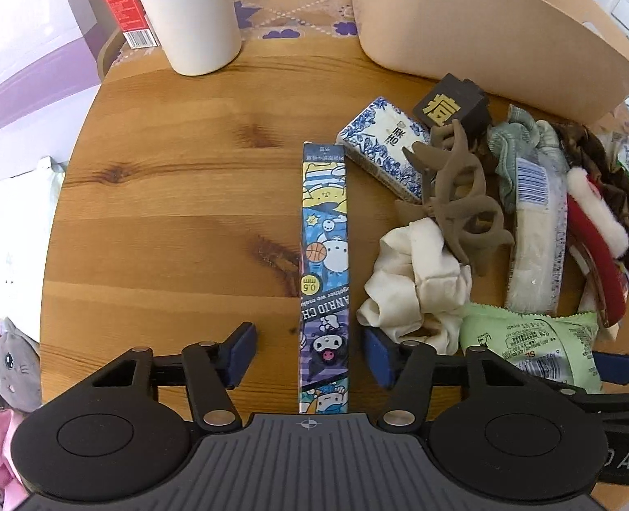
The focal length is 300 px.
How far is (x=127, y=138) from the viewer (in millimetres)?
193

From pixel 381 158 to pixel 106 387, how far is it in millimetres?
171

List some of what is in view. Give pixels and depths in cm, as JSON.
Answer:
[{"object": "round wooden table", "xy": [180, 185], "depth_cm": 18.6}, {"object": "blue-patterned tissue pack", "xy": [387, 149], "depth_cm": 17.1}, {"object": "long cartoon pen box", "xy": [324, 271], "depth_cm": 13.8}, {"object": "beige bin", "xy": [495, 38], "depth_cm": 14.5}, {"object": "white tumbler", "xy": [196, 26], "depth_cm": 16.4}, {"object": "dark box", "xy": [453, 103], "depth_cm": 16.6}]

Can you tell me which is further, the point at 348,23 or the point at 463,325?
the point at 348,23

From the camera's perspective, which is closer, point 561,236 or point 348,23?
point 561,236

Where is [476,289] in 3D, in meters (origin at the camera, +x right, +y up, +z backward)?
(0.100, -0.021, -0.168)

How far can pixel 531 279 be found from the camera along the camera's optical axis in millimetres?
153

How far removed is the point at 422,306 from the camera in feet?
0.455

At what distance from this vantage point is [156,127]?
0.640 feet

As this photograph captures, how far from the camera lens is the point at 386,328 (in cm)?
14.1

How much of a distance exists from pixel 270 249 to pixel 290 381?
0.078 m

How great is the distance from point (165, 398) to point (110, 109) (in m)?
0.236

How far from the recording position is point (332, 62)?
20.9 centimetres

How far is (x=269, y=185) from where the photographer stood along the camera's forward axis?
18.6 cm

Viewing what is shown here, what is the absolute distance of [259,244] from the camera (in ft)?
0.586

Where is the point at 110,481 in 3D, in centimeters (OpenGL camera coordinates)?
(-3.7, -4.1, -3.3)

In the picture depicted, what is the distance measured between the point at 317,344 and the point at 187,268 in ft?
0.317

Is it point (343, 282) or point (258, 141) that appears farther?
point (258, 141)
